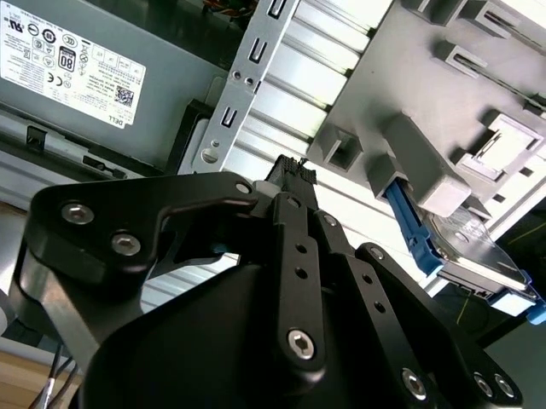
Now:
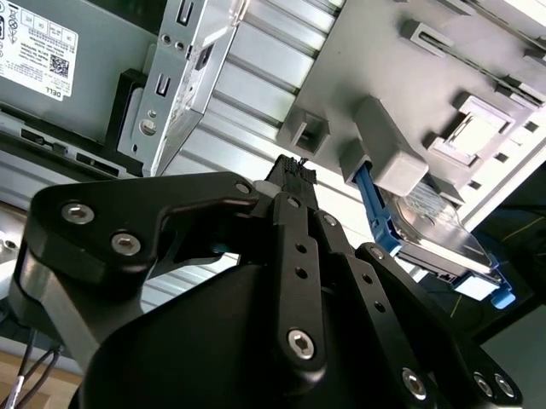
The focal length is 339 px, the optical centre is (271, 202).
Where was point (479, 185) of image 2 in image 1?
[503, 198]
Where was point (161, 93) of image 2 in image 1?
[226, 124]
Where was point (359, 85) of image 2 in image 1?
[390, 103]
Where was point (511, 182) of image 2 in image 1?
[535, 196]
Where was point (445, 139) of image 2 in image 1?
[473, 155]
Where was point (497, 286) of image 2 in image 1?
[533, 303]
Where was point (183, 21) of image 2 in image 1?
[256, 59]
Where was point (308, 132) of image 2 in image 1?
[340, 149]
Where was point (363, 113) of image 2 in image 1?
[395, 131]
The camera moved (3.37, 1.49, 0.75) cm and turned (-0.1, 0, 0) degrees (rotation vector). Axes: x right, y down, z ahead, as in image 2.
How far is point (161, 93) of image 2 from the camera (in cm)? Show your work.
Same point in image 1: (226, 124)
Lens distortion: small
Corrected for the turn = (226, 124) rotated by (0.1, 0, 0) degrees = (226, 123)
Shift in x = 226 - 161 = 65 px
Pixels from centre = 226 - 271 = -45 px
Depth = (focal length · move right - pixels from centre · move ahead) / shift = (339 · 3.37 - (-45) · 0.75) / 65 = (1142.43 - (-33.75)) / 65 = 1176.18 / 65 = 18.1 cm
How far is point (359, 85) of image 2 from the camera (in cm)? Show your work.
Same point in image 1: (390, 103)
Lens distortion: small
Corrected for the turn = (390, 103) rotated by (0.1, 0, 0) degrees = (390, 102)
Shift in x = 390 - 359 = 31 px
Pixels from centre = 390 - 271 = 119 px
Depth = (focal length · move right - pixels from centre · move ahead) / shift = (339 · 3.37 - 119 · 0.75) / 31 = (1142.43 - 89.25) / 31 = 1053.18 / 31 = 34.0 cm
